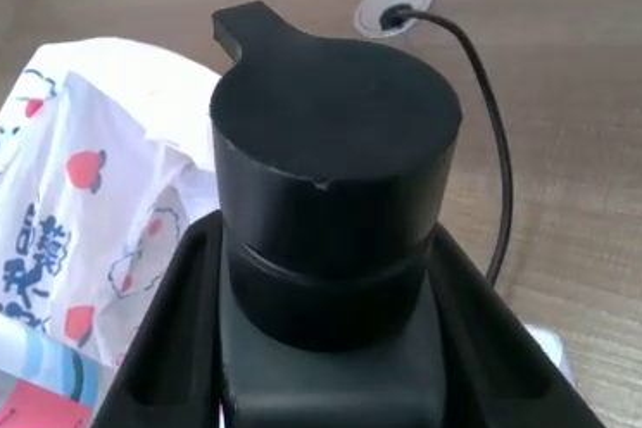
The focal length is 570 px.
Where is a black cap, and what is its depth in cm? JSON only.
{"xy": [335, 113], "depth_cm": 7.1}
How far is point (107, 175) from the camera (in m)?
0.385
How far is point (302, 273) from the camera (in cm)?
7.4
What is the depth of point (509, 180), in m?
0.293
